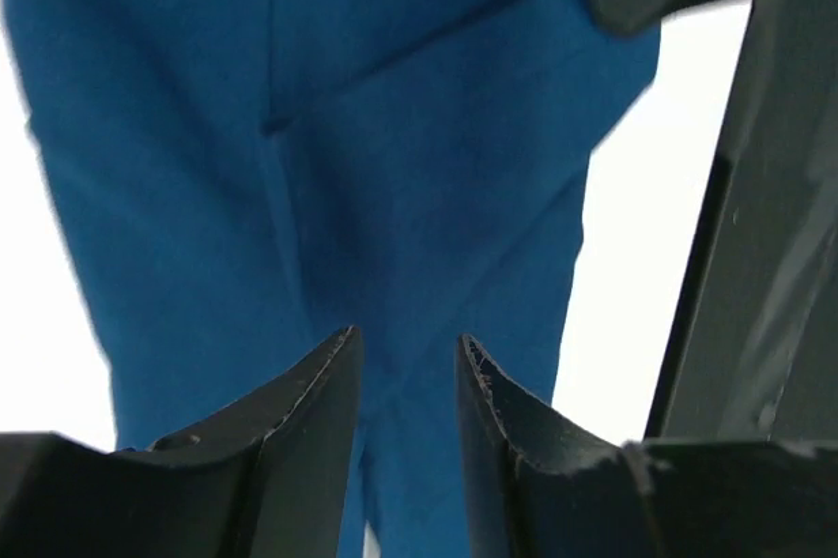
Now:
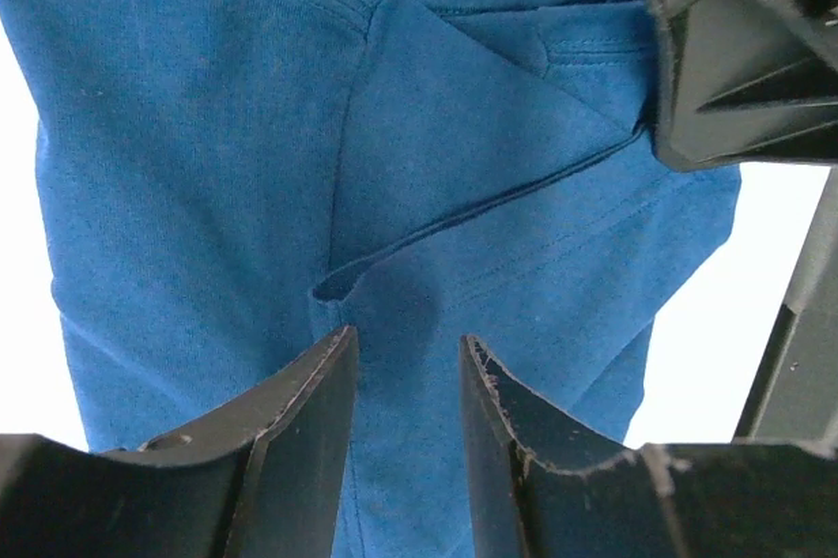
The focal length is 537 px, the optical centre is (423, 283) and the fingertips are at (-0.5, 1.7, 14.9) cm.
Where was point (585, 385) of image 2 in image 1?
[523, 226]
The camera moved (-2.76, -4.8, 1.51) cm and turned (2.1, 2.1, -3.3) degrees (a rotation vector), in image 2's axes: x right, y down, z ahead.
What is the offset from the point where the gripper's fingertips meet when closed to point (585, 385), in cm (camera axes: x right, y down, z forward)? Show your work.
In image 1: (523, 226)
Lens distortion: small
Corrected for the turn = (523, 226) rotated by (-2.1, -2.1, 3.3) degrees = (505, 251)
Shift in y = 251 - 385 = -134 px
Pixels from centre = 251 - 283 = -32 px
Depth = (focal length * move down - pixels from centre * move ahead) / shift = (537 * (-4.8) - (-32) * 1.51) / (-134) = (-2577.6 - (-48.32)) / (-134) = -2529.28 / (-134) = 18.9 cm
Right of the camera = (x - centre x) * depth / focal length = (585 - 423) * 18.9 / 537 = 5.7 cm
Down from the camera = (y - centre y) * depth / focal length = (385 - 283) * 18.9 / 537 = 3.6 cm
From the fingertips = (right, down, depth) - fingertips = (5.7, 3.6, 18.9) - (-0.5, 1.7, 14.9) = (6.2, 1.9, 4.0) cm
Between the fingers? no
